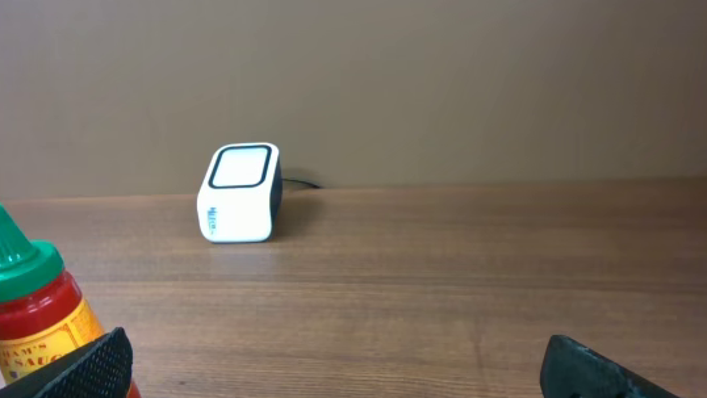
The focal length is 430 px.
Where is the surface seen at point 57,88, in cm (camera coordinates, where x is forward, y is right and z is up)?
(60.1, -43.4, 16.1)

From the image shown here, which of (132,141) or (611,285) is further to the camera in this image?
(132,141)

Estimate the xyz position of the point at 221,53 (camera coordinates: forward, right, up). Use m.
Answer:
(0.564, -0.178, 0.196)

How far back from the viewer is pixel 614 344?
33.6cm

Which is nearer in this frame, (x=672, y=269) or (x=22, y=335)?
(x=22, y=335)

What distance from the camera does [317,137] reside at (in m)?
0.61

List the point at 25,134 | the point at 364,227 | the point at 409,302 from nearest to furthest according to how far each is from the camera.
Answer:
the point at 409,302
the point at 364,227
the point at 25,134

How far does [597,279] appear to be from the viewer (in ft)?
1.34

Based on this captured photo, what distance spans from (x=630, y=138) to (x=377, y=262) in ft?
1.28

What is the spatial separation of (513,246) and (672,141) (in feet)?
0.98

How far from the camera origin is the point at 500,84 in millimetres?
559

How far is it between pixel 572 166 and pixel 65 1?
0.72 m

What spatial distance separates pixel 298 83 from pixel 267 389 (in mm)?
397

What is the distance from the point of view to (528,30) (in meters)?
0.53

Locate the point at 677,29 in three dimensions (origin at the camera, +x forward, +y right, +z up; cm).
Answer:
(51.7, 38.5, 20.2)

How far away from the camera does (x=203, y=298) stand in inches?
16.34

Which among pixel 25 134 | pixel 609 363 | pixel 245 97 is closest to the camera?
pixel 609 363

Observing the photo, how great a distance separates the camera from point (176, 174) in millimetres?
649

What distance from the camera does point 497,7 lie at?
51.9cm

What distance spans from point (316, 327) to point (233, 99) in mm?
361

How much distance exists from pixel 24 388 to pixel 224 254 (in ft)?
1.44

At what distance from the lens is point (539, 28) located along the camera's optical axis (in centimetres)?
52.6

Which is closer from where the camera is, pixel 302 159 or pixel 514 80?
pixel 514 80
